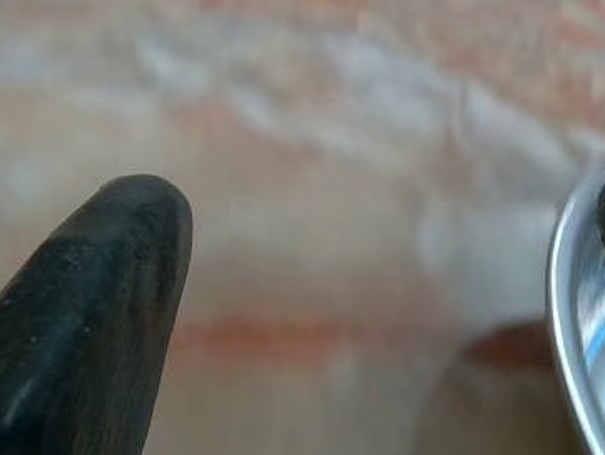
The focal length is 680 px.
**The spot at pixel (463, 82) — depth (inches)?**
About 10.3 inches.

**Distance of the spot at pixel (463, 82) relative to the spot at pixel (228, 114) (inches)?**
About 3.9 inches.

**Give me the range from the camera to the spot at pixel (513, 265). In inches, please.**
About 8.0 inches.

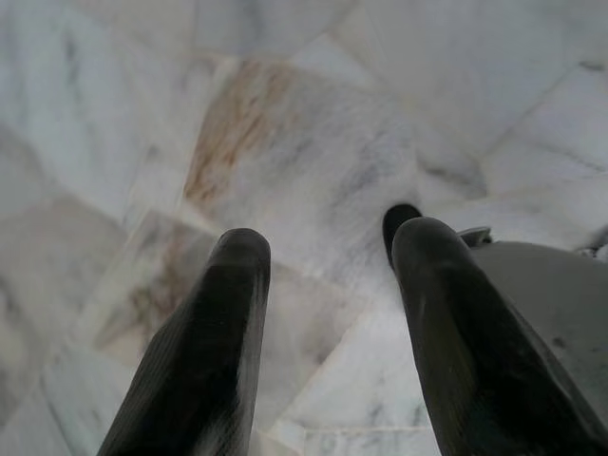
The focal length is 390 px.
**The spot at pixel (110, 59) — depth (inches)?**
About 27.6 inches.

**Distance of the spot at pixel (378, 313) relative to the spot at pixel (76, 66) (inches)?**
About 28.2 inches.

**Give me the range from the camera to the spot at pixel (154, 143). In inches, please.**
About 27.4 inches.

